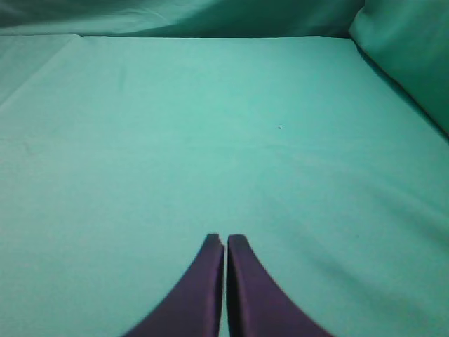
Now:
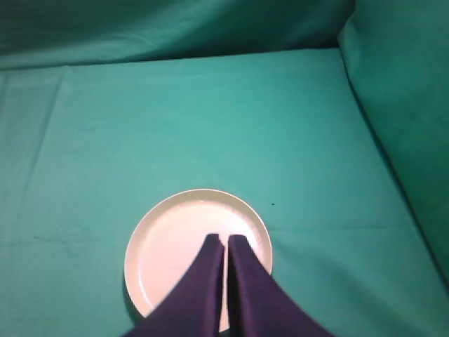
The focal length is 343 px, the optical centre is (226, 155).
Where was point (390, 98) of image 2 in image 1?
[409, 39]
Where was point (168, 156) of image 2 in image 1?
[163, 94]
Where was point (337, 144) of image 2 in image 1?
[353, 94]
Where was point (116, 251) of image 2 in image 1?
[79, 159]
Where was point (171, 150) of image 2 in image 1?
[168, 90]
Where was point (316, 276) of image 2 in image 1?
[333, 197]
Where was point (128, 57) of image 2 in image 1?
[139, 32]
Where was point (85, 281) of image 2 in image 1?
[30, 183]
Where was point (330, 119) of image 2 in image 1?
[343, 77]
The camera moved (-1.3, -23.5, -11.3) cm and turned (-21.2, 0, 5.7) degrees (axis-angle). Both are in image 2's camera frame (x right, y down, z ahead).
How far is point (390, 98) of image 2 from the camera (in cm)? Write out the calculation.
Match in image 1: (409, 39)
Lens distortion: small
With the camera's turn undone = (409, 39) rotated by (21.2, 0, -5.7) degrees = (432, -156)
Shift in y = -156 - 98 = -254 px
Pixels from centre = -156 - 155 = -311 px
Depth = (focal length * move down - pixels from centre * move ahead) / shift = (343 * (-23.5) - (-311) * (-11.3)) / (-254) = (-8060.5 - 3514.3) / (-254) = -11574.8 / (-254) = 45.6 cm
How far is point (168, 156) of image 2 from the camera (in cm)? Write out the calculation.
Match in image 1: (163, 94)
Lens distortion: small
With the camera's turn undone = (163, 94) rotated by (21.2, 0, -5.7) degrees = (140, -45)
Shift in y = -45 - 156 = -201 px
Pixels from centre = -45 - 155 = -200 px
Depth = (focal length * move down - pixels from centre * move ahead) / shift = (343 * (-23.5) - (-200) * (-11.3)) / (-201) = (-8060.5 - 2260) / (-201) = -10320.5 / (-201) = 51.3 cm
